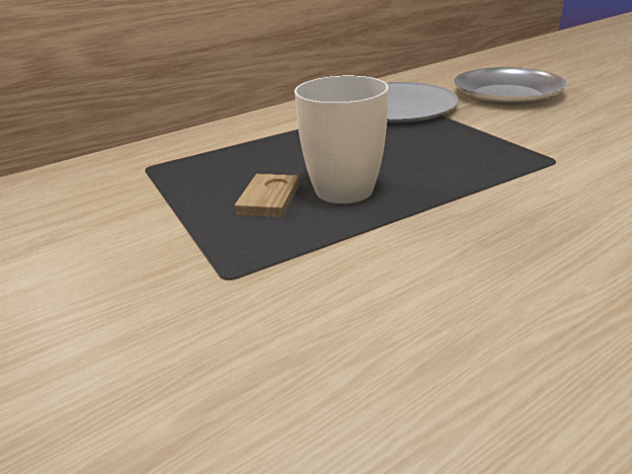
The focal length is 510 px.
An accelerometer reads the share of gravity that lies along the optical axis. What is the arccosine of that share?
Around 58°
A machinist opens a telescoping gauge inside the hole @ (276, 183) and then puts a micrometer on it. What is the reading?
Around 2.5 cm
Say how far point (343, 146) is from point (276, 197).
Around 9.0 cm
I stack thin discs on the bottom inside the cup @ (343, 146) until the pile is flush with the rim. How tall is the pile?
Around 10.8 cm
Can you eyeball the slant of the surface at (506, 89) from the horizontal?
Around 1°
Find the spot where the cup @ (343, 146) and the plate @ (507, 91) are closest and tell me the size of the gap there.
Around 28.4 cm
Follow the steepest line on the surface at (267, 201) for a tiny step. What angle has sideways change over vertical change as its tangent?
Around 88°
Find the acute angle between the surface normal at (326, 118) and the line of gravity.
Around 89°
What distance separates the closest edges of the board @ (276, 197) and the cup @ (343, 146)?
Around 1.7 cm
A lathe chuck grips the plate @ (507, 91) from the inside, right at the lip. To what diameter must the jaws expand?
Around 16.1 cm
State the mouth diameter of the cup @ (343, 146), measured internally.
Around 8.8 cm
